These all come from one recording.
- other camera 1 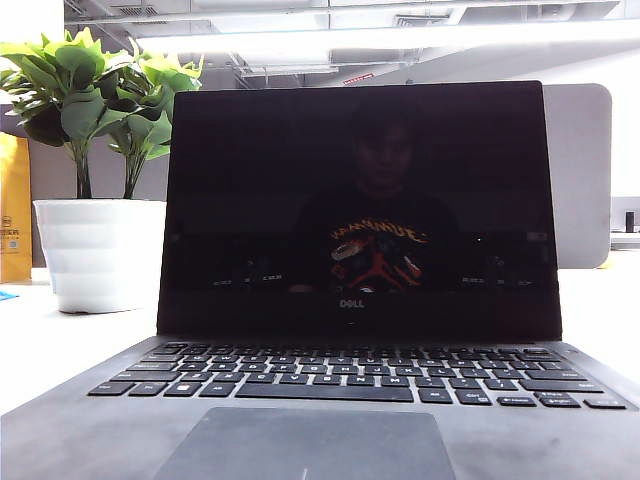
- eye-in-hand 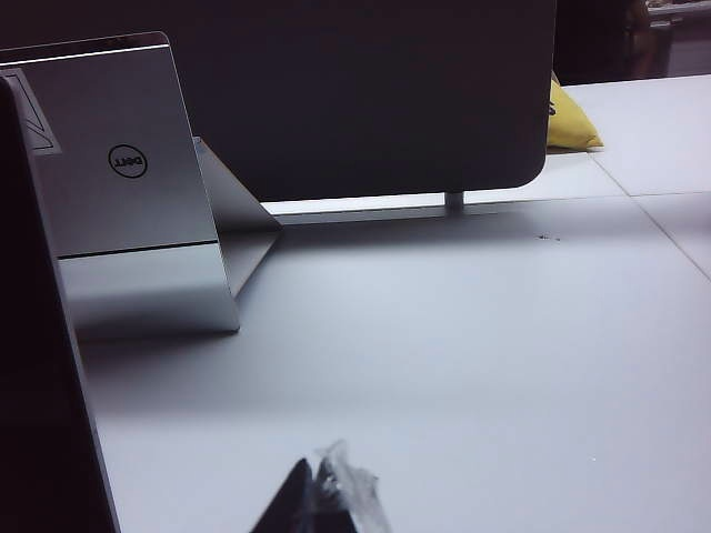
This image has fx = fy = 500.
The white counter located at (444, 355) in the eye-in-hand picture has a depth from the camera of 38 cm.
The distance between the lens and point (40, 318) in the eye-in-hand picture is 20 cm.
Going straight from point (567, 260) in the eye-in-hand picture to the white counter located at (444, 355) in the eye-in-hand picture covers 19 cm.
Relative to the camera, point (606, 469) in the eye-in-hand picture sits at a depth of 28 cm.
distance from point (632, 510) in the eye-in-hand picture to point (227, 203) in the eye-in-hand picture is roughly 44 cm
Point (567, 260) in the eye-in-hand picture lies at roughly 49 cm from the camera.
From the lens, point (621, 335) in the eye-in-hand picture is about 38 cm away.
